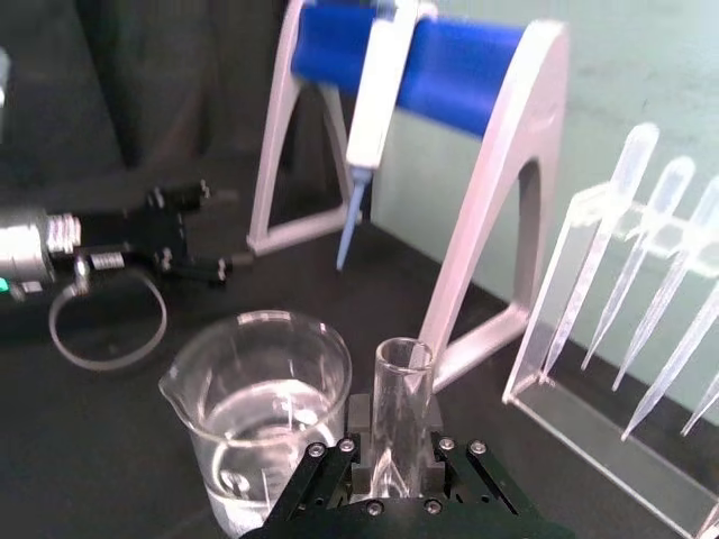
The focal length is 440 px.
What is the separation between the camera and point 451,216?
913 millimetres

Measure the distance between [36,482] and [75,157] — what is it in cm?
54.2

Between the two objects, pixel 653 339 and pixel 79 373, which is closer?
pixel 79 373

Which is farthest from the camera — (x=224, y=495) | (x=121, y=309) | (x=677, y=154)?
(x=677, y=154)

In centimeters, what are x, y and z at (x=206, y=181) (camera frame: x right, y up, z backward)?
(-24.8, 14.5, -71.7)

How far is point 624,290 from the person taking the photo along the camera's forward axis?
28.1cm

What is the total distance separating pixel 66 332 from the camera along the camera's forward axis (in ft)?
1.36

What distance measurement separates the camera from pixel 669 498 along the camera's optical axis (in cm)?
30.2

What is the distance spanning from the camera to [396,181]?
0.99 metres

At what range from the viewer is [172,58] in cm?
70.1

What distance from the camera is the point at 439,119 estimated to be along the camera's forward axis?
12.87 inches

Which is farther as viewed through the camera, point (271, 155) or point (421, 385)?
point (271, 155)

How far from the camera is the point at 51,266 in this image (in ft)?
1.08

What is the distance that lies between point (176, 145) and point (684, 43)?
29.72 inches

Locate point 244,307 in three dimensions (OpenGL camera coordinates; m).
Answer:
(-0.121, -0.039, -0.468)

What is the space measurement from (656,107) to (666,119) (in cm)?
2.1

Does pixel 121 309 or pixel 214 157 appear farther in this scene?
pixel 214 157

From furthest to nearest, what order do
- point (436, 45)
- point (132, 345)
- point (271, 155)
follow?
point (271, 155), point (132, 345), point (436, 45)

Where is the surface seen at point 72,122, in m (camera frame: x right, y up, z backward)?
(-0.427, 0.220, -0.654)

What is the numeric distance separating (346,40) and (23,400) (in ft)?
1.34

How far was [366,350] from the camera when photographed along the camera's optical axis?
43.6 centimetres

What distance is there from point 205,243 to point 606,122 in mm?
579

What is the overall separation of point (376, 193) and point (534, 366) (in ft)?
2.48
